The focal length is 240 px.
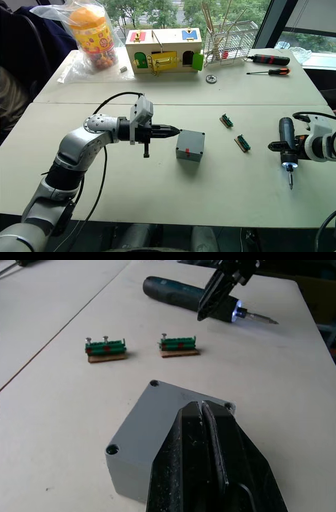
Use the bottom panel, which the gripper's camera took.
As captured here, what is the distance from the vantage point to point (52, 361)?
0.29 meters

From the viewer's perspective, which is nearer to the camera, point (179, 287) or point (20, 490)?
point (20, 490)

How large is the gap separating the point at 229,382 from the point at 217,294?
0.13m

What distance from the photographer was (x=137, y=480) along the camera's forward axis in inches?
6.20

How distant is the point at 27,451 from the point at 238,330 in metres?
0.31

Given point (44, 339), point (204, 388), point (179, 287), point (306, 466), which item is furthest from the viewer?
point (179, 287)

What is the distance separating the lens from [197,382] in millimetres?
281

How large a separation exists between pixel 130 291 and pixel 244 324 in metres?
0.21

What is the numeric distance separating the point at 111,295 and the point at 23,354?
0.629 feet

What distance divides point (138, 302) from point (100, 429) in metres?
0.26

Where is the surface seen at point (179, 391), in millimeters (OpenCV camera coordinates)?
(9, 5, 192)

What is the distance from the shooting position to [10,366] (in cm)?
28.4

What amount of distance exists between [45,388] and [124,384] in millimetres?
82

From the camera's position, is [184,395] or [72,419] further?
[72,419]

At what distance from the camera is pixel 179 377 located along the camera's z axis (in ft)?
0.94

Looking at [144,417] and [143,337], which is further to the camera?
[143,337]

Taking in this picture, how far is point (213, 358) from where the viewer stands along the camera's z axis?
316mm

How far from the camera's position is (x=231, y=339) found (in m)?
0.35

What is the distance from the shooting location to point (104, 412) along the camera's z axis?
242 mm

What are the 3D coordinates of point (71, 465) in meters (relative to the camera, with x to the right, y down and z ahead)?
(-0.079, 0.065, 0.200)

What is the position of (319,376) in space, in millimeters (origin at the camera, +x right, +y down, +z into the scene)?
(194, -12, 300)

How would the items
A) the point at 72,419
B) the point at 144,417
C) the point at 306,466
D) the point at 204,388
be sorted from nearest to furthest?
the point at 144,417, the point at 306,466, the point at 72,419, the point at 204,388

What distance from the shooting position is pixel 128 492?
175mm
